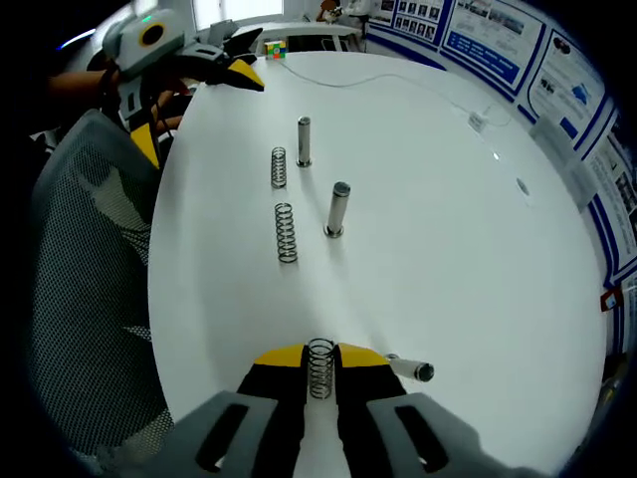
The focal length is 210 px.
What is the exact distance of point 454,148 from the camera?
26.4 centimetres

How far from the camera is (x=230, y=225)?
0.598 feet

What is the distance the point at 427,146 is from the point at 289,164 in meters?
0.20

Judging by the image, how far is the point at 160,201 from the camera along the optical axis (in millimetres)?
191

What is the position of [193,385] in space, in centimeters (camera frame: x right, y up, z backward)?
(-10.6, -11.5, -11.9)

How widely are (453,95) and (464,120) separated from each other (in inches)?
7.83

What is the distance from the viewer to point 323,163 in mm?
221

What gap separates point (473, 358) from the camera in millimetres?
139

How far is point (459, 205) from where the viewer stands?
21.2 centimetres

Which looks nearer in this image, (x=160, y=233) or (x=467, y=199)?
(x=160, y=233)

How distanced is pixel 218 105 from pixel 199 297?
1.127 feet

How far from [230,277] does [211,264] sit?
23 mm

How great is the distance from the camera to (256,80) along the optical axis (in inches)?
5.97

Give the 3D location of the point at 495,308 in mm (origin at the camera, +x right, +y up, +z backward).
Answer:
(184, -67, -160)

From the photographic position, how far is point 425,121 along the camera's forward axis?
290 millimetres

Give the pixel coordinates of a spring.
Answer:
(320, 362)

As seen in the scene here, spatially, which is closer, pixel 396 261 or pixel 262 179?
pixel 396 261

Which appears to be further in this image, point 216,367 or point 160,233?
point 160,233
